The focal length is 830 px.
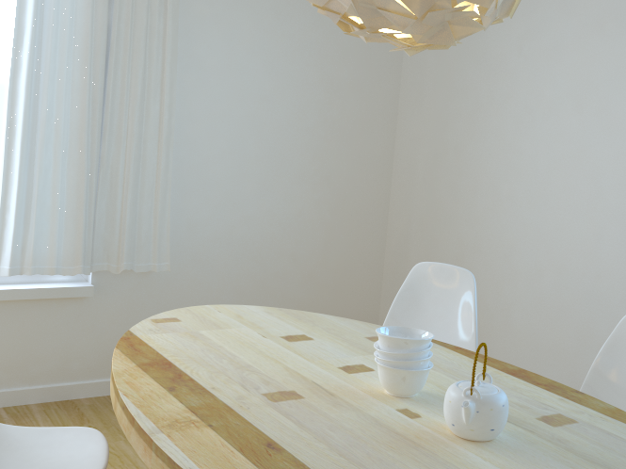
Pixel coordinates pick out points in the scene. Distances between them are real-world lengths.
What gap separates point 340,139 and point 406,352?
2615mm

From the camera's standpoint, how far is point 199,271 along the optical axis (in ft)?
14.0

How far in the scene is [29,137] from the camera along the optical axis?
3693mm

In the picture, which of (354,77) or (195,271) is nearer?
(195,271)

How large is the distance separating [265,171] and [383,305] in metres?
1.12

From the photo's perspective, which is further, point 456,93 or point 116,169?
point 456,93

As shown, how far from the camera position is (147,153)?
396 centimetres

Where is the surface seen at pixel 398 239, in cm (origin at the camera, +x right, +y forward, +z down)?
(49, 477, 3)

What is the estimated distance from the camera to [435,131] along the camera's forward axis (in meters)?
4.48

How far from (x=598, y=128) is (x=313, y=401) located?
211cm

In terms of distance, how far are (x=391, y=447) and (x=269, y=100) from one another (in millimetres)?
2788

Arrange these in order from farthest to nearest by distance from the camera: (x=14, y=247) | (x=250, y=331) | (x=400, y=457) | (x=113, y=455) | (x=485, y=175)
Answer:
(x=485, y=175)
(x=14, y=247)
(x=113, y=455)
(x=250, y=331)
(x=400, y=457)

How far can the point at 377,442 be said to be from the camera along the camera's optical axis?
1.84 meters

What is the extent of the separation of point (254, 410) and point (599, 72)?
7.72 ft

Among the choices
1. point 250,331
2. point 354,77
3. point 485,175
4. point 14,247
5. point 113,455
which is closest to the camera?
point 250,331

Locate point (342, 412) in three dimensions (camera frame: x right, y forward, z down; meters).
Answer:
(0.07, 2.01, 0.42)

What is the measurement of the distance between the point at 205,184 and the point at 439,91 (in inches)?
53.0

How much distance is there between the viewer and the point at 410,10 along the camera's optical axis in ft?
5.78

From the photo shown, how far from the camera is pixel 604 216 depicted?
3.52m

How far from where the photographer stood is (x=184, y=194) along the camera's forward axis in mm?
4170

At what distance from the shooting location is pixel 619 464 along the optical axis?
181 cm

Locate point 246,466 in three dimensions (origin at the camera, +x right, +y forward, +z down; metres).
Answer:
(-0.13, 1.67, 0.45)

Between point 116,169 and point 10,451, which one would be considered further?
point 116,169
